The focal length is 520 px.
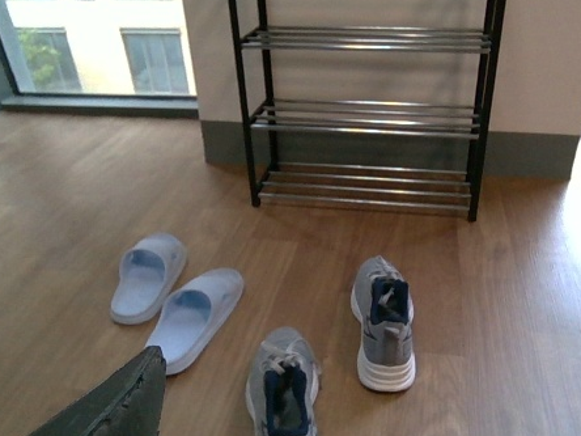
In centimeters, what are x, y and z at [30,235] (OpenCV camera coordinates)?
(-56.7, 3.9, 119.5)

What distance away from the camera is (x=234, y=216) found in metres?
1.222

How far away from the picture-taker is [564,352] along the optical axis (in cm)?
77.4

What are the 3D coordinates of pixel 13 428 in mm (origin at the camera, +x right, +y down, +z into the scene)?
(-383, 293, 739)

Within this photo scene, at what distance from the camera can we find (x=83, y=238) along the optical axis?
1167 millimetres

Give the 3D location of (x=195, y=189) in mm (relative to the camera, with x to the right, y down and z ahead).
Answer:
(-238, -71, 1356)

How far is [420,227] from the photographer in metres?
1.140

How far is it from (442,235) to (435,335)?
1.082ft

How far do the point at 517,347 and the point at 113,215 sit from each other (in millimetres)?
926

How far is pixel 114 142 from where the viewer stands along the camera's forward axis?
166.8 centimetres

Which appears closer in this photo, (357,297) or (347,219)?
(357,297)

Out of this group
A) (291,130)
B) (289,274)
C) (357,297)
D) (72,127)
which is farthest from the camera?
(72,127)

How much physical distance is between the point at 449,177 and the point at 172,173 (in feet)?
2.405

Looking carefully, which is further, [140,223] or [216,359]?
[140,223]

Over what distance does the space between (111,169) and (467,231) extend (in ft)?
3.169

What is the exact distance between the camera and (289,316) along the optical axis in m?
0.900

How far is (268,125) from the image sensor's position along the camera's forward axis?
1281 mm

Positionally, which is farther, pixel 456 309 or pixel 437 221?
pixel 437 221

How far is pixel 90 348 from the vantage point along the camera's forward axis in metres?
0.868

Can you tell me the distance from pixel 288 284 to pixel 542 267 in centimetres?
49.5

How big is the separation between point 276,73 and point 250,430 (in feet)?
2.732

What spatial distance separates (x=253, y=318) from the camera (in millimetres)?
897

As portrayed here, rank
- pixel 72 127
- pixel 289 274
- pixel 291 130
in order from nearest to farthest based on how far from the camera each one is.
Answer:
pixel 289 274
pixel 291 130
pixel 72 127
